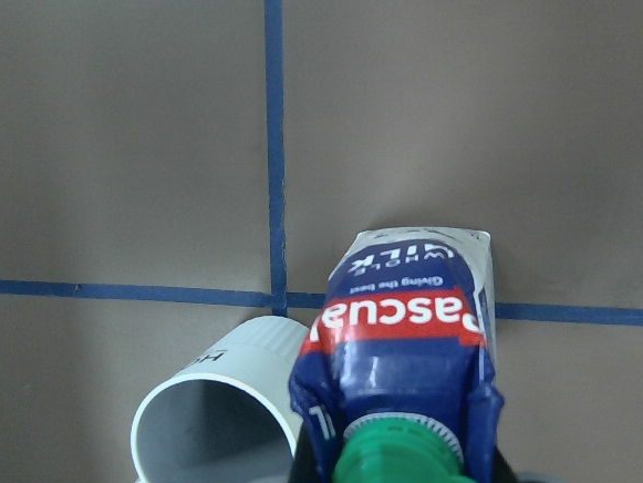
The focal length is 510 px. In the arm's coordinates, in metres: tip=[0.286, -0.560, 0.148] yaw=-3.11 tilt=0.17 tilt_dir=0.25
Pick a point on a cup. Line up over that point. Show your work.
Cup: at (216, 429)
Going straight down, the gripper lands at: (390, 451)
Offset right in the picture ≈ -0.115 m
Offset up in the picture ≈ -0.056 m, after correcting for the viewing angle (in raw pixels, the point is above the landing spot)
Picture right, in the arm's axes = (cos(yaw), sin(yaw)) = (cos(-3.11), sin(-3.11)) = (-1.000, -0.032)
Picture up, in the arm's axes = (-sin(yaw), cos(yaw)) = (0.032, -1.000)
Move = offset right × picture right + offset up × picture up = -0.115 × (-1.000, -0.032) + (-0.056) × (0.032, -1.000) = (0.113, 0.060) m
Goal = tip + move = (0.286, -0.560) + (0.113, 0.060) = (0.399, -0.500) m
Distance to move = √(0.113² + 0.060²) = 0.128 m
Lined up already (within 0.02 m)? 0.128 ≥ 0.02, so no
